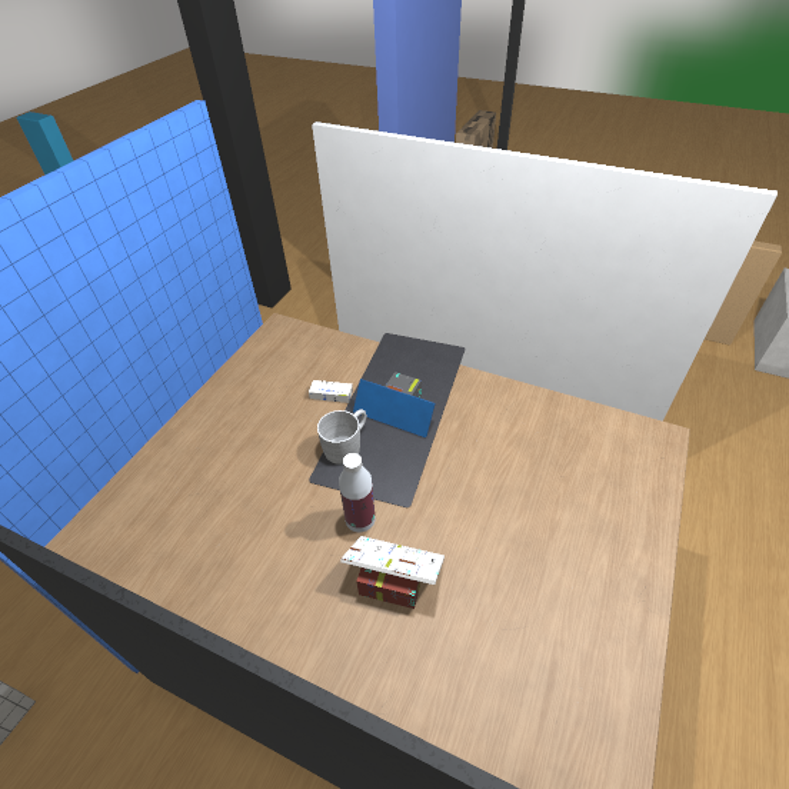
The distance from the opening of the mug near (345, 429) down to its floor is 0.07 metres.
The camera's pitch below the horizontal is 46°.
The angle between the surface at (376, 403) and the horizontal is 55°.
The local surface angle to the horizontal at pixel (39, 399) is 90°.
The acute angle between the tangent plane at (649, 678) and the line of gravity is 90°.
